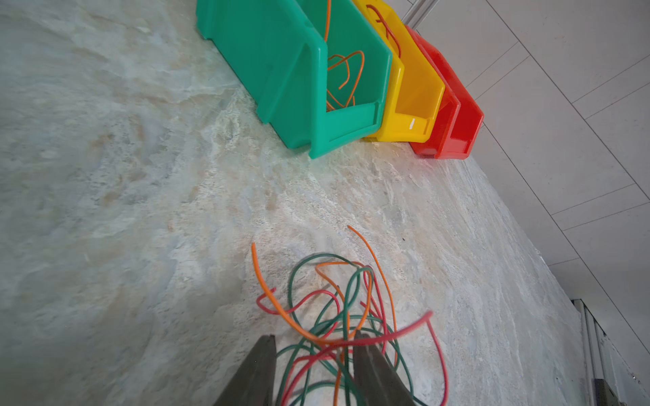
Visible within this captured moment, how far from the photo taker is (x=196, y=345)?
108 millimetres

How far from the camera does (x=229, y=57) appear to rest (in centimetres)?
19.4

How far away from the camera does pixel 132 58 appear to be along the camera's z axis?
15.4 centimetres

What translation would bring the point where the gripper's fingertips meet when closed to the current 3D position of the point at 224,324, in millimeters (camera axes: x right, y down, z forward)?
(-47, 4, 22)

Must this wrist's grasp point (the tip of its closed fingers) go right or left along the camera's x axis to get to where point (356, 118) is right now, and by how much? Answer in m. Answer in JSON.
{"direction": "right", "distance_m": 0.036}

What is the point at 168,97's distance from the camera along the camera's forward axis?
156 millimetres

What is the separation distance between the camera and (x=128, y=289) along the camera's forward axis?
103mm

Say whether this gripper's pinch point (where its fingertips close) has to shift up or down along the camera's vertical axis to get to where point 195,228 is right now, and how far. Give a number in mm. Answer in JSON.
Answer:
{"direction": "up", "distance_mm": 42}

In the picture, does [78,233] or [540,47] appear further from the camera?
[540,47]

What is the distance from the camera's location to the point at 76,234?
10.1cm

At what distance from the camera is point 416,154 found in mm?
348

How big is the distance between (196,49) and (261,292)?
0.633 feet

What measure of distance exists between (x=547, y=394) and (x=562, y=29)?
57.5 cm

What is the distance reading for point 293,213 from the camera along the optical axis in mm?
171

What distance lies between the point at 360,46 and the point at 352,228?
165 millimetres

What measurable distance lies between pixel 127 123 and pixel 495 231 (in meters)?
0.502

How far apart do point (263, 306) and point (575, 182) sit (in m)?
0.650

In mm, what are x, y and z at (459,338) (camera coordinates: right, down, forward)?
(137, 112, 216)

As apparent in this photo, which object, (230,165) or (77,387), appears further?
(230,165)

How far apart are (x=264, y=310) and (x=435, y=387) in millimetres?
149

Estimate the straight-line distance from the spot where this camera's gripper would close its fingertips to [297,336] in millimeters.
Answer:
44

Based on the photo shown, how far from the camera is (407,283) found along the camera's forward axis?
0.209 m

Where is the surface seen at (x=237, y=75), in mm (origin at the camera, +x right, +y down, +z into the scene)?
(-70, -114, 201)

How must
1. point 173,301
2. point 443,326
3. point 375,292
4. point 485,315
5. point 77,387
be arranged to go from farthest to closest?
point 485,315
point 443,326
point 375,292
point 173,301
point 77,387

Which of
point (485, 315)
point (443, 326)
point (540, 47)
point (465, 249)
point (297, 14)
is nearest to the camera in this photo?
point (297, 14)

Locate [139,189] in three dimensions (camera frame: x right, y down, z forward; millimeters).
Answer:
(-95, -12, 123)
